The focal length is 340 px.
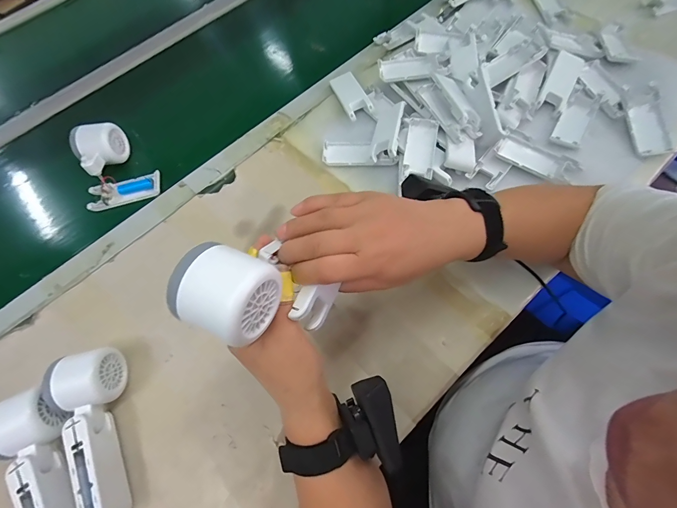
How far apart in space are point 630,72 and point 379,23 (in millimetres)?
440

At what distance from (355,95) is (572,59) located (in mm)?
311

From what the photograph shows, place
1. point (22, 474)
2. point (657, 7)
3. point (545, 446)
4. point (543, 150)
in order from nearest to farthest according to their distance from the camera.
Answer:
point (545, 446) → point (22, 474) → point (543, 150) → point (657, 7)

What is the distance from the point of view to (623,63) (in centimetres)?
47.1

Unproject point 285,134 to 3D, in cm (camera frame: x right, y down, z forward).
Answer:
(-8.0, -18.0, 50.5)

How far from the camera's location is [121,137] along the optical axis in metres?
0.51

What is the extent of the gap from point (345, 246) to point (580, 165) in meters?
0.36

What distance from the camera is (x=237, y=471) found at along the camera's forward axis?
337 mm

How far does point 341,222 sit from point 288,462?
0.655 feet

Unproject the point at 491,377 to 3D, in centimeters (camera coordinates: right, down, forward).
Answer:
(19.1, 15.4, 41.8)

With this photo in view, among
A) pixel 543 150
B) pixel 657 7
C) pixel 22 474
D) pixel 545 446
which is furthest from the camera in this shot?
pixel 657 7

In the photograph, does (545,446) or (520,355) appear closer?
(545,446)

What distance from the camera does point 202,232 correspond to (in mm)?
459

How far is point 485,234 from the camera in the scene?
280 mm

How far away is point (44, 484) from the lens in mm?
319

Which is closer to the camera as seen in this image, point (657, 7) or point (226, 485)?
point (226, 485)

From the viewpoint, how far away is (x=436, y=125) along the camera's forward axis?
0.45m

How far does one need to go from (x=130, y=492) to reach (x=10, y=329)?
0.26 meters

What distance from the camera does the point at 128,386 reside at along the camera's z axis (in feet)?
1.26

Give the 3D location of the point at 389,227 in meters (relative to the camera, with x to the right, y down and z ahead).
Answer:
(0.038, -0.020, 0.251)

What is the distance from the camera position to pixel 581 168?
1.390ft

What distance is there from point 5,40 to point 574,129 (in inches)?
45.95

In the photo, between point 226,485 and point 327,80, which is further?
point 327,80
